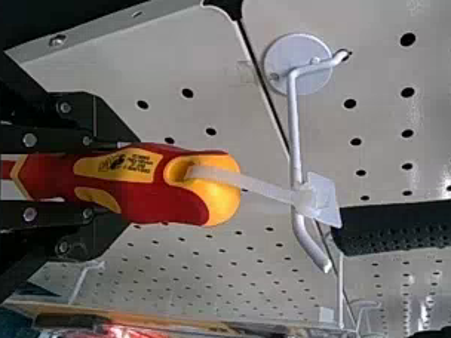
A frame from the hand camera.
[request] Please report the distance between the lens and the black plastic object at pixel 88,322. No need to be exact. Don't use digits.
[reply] twenty-six centimetres
